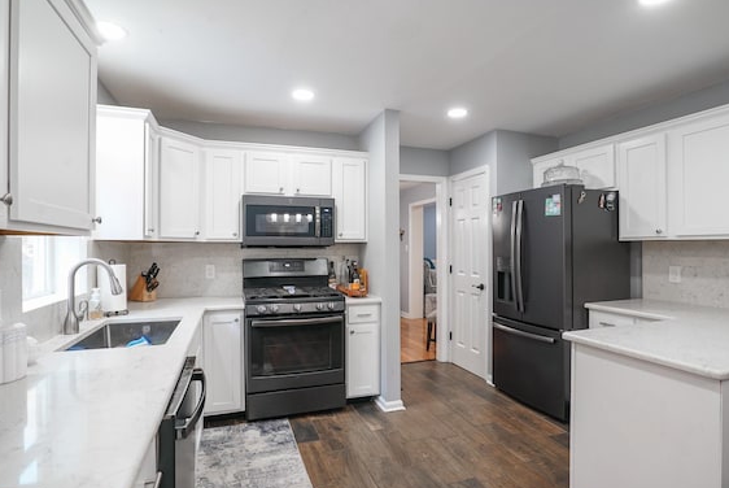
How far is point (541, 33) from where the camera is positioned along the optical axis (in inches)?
81.7

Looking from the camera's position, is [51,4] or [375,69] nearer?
[51,4]

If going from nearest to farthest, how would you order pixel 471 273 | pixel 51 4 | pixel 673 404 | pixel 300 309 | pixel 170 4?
pixel 51 4 → pixel 673 404 → pixel 170 4 → pixel 300 309 → pixel 471 273

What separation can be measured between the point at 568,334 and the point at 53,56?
234 cm

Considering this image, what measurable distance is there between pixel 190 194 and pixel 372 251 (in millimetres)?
1599

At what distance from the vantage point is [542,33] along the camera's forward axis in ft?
6.80

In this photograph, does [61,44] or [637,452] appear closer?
[61,44]

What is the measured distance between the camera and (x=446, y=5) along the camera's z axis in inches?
72.7

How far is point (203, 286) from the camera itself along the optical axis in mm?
3520

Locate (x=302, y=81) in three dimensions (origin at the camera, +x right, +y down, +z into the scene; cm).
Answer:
(-43, -114, 269)

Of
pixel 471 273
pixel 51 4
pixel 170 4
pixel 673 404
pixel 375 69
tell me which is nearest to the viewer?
pixel 51 4

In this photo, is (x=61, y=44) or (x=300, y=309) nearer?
(x=61, y=44)

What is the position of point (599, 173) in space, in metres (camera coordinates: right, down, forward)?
(1.97, -0.59, 3.18)

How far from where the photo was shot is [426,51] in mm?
2282

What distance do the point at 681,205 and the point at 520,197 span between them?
1074mm

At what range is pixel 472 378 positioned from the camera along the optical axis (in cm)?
396

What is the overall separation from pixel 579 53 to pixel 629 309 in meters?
1.71

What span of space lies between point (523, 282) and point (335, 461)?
1.99m

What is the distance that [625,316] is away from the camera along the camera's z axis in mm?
2612

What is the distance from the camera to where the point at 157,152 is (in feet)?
9.32

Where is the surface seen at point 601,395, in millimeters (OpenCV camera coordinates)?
(1101, 702, 1774)

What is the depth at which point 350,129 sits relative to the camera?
12.4ft

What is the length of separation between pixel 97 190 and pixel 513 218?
308cm
